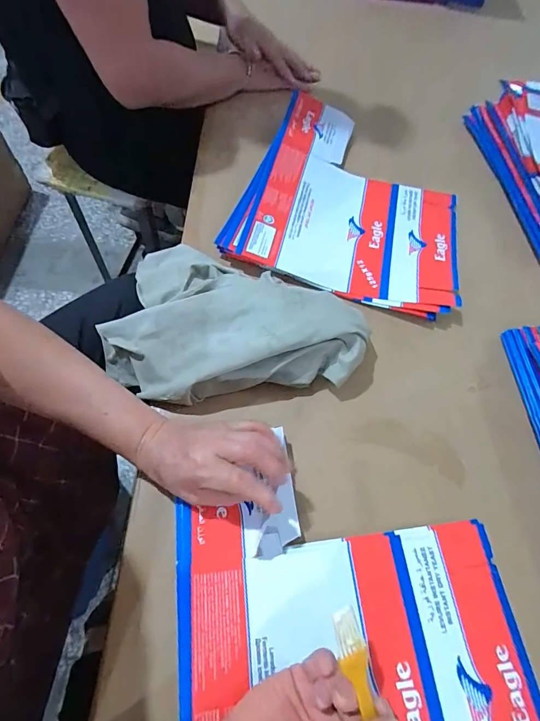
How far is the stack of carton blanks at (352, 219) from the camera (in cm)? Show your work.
Edges: (244, 191), (461, 305)
Real size: about 35.7 cm
Size in the image = sqrt((461 - 244)^2 + (305 - 191)^2) = 245 px
Focal length: about 380 px
Depth = focal length * real size / size in the image = 380 * 35.7 / 245 = 55.4 cm
